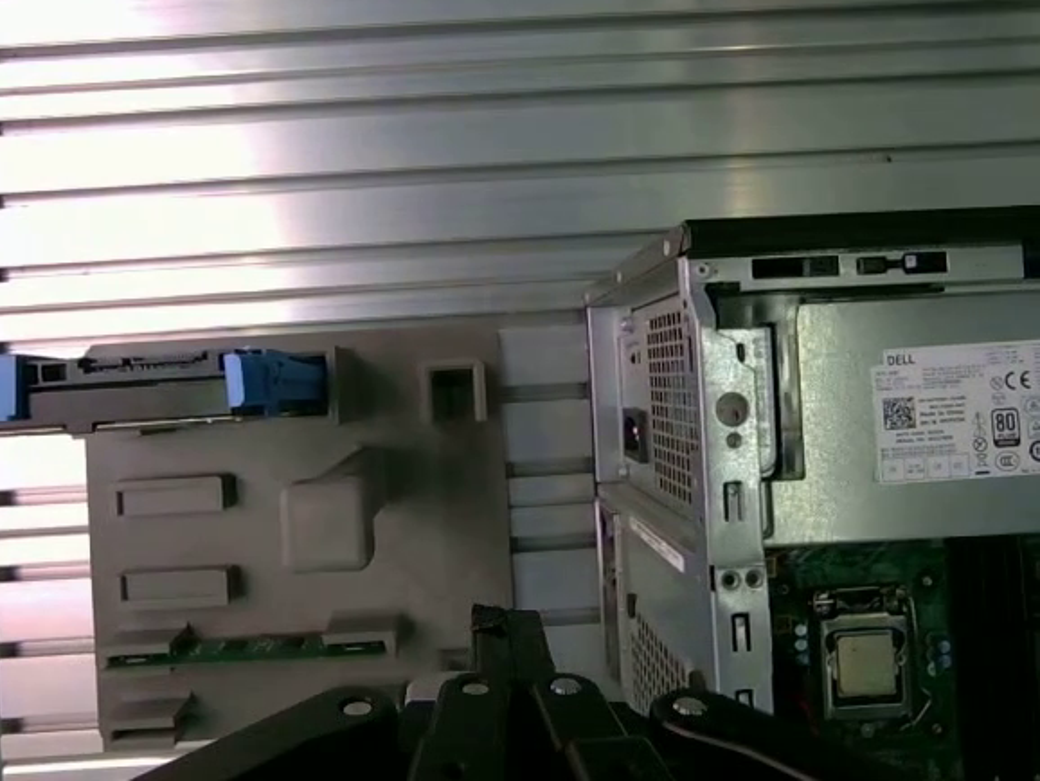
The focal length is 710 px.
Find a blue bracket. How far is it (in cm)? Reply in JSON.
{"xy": [267, 380], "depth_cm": 23.1}
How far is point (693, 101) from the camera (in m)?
0.388
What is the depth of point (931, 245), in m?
0.214
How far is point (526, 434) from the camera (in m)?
0.379
